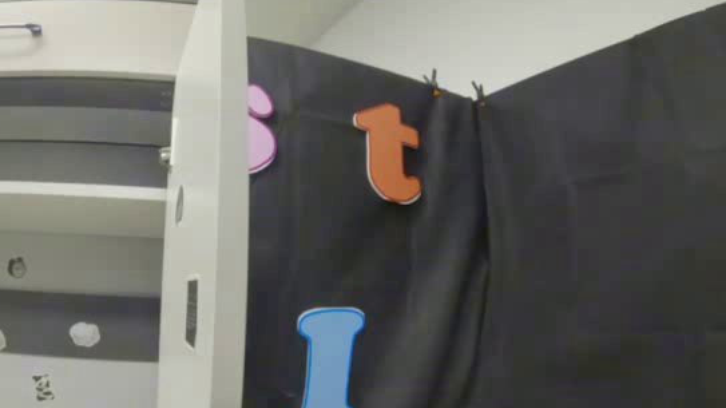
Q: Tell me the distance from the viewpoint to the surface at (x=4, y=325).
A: 0.477 m.
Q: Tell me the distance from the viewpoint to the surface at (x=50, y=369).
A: 0.499 m.
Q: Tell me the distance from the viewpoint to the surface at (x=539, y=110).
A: 1.011 m.
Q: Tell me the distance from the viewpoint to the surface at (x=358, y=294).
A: 0.881 m.
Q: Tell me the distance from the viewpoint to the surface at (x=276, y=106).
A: 0.922 m.
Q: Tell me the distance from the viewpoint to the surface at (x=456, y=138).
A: 1.120 m.
